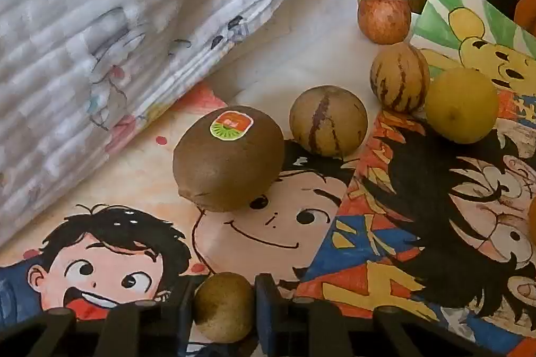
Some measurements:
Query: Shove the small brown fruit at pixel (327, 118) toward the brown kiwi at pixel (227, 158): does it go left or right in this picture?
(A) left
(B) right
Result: A
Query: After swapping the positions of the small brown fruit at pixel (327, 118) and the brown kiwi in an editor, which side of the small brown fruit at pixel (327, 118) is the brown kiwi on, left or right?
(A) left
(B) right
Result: B
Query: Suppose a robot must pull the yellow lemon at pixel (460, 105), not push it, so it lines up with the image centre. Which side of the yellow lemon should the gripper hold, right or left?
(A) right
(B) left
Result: B
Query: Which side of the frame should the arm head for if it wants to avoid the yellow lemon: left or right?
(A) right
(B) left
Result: B
